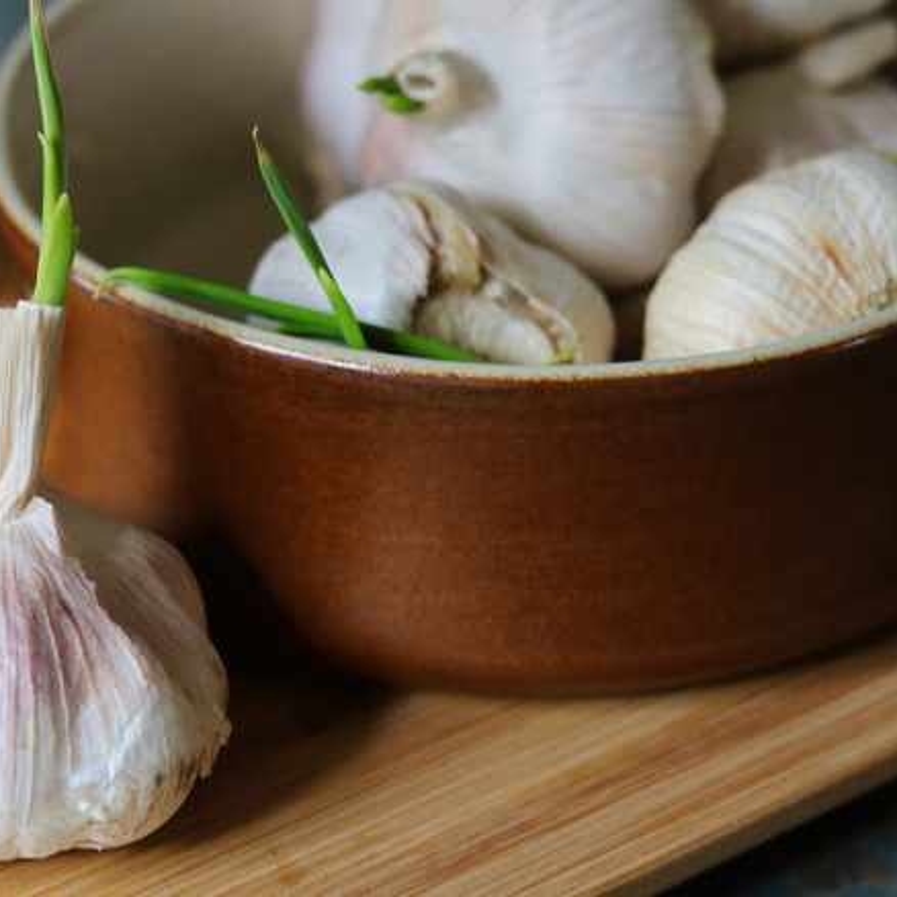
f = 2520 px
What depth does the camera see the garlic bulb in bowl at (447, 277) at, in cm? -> 32.5 centimeters
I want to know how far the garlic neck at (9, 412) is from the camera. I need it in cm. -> 31.0 centimeters
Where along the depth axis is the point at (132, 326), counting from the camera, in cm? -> 31.8 centimeters
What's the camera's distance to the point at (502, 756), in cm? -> 33.3 centimeters
